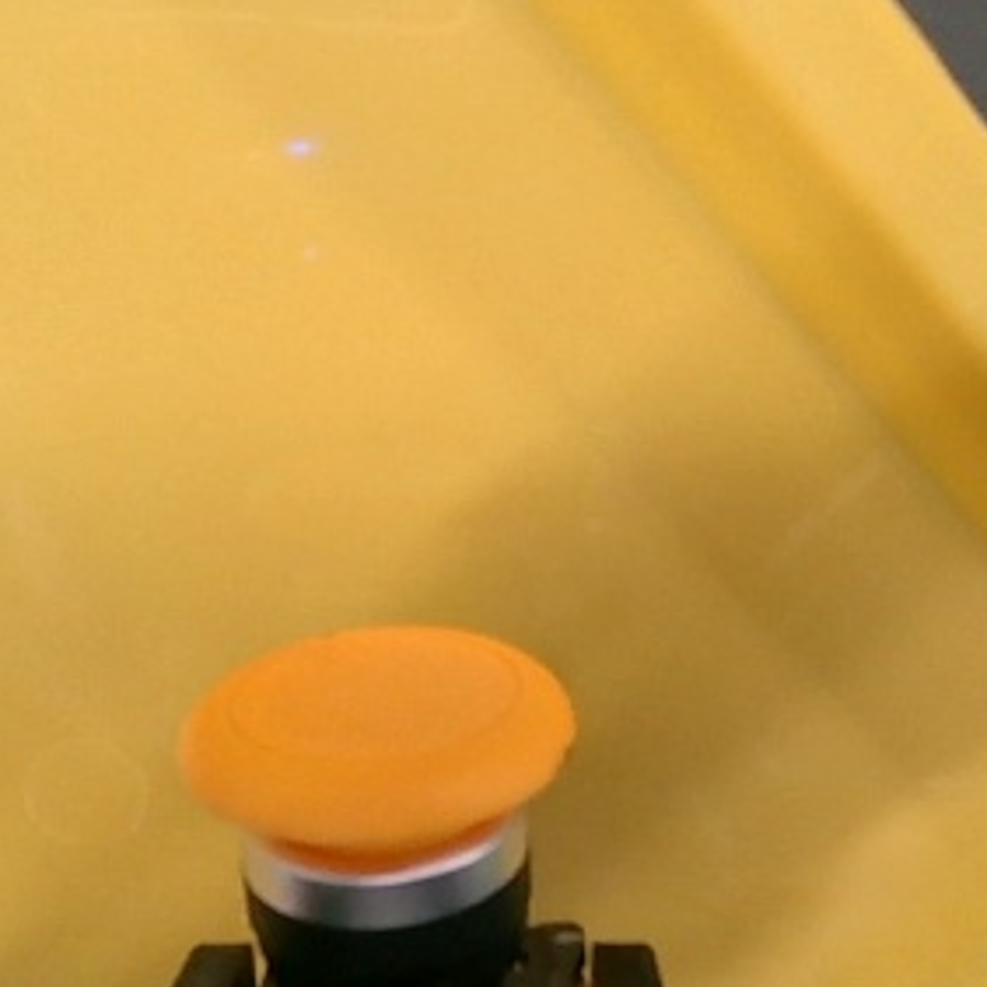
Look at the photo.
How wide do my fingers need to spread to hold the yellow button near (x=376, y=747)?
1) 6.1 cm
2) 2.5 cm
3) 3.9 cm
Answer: 3) 3.9 cm
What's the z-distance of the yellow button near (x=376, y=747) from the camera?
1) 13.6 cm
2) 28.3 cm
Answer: 1) 13.6 cm
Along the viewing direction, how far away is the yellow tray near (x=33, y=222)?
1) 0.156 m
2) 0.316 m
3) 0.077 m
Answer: 1) 0.156 m
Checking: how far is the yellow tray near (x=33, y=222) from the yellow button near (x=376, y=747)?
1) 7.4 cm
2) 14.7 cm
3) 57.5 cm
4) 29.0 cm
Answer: 1) 7.4 cm
